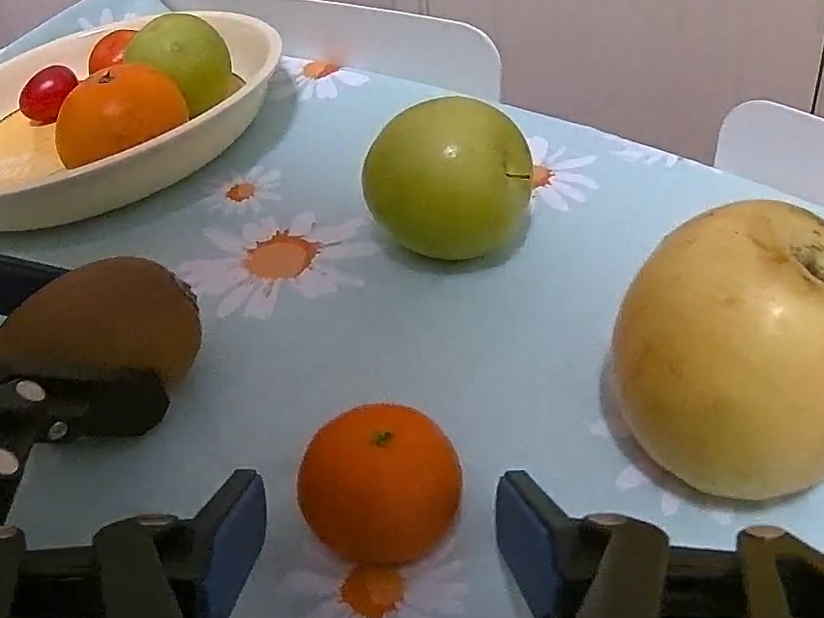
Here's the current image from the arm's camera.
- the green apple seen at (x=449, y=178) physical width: 5.5 cm
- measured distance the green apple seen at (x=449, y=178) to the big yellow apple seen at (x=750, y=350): 10.7 cm
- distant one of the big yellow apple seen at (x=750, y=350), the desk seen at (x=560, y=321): The desk
